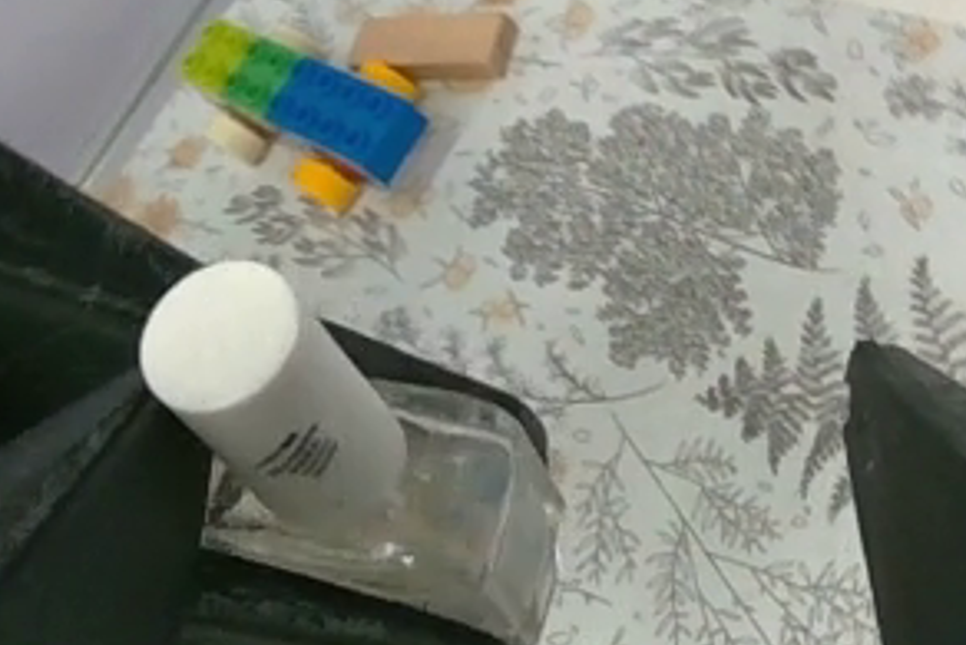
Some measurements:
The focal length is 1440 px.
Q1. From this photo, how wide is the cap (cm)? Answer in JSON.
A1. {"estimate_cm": 1.5}

